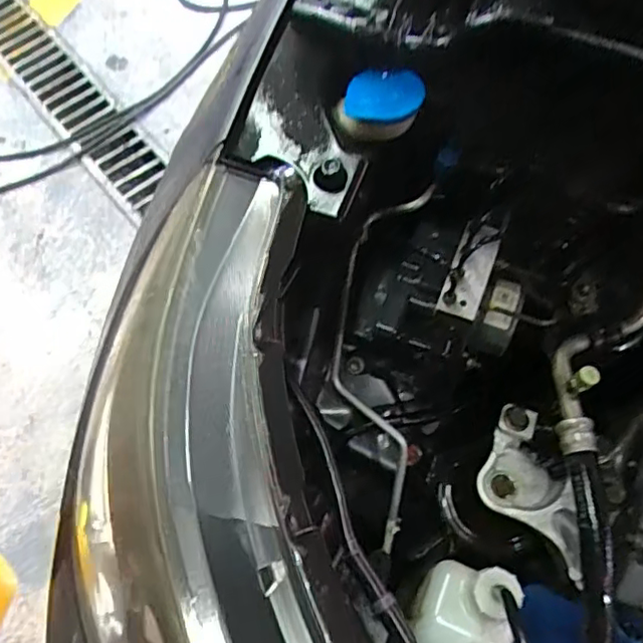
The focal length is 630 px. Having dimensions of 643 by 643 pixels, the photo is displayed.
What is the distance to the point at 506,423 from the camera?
587 mm

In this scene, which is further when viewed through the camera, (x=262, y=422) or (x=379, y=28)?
(x=379, y=28)

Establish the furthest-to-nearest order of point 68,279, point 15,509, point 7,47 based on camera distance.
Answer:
1. point 7,47
2. point 68,279
3. point 15,509

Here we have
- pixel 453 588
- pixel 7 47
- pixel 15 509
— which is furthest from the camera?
pixel 7 47

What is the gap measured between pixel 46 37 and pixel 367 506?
6.422 feet

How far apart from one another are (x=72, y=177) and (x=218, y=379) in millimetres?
1628

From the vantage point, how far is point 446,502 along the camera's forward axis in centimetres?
69.6

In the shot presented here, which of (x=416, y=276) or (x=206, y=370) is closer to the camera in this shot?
(x=206, y=370)

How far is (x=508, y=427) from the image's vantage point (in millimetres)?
587

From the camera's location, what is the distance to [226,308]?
426mm

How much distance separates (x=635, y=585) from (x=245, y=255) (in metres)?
0.472

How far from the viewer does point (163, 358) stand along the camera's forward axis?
41.6cm

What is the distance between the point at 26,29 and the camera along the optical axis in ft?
6.775

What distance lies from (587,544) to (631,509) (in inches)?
6.59

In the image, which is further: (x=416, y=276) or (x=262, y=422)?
(x=416, y=276)

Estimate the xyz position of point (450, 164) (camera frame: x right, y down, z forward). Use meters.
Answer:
(0.103, -0.126, 0.508)

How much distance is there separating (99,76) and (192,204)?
71.00 inches

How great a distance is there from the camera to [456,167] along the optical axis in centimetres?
51.0

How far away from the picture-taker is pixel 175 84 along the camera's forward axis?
178.9 centimetres

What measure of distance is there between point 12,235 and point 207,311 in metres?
1.557

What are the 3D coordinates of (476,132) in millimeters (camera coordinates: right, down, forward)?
(122, -148, 497)

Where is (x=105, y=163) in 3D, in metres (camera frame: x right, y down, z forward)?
(-0.627, -0.461, 1.847)

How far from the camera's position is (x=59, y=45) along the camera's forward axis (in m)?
2.012
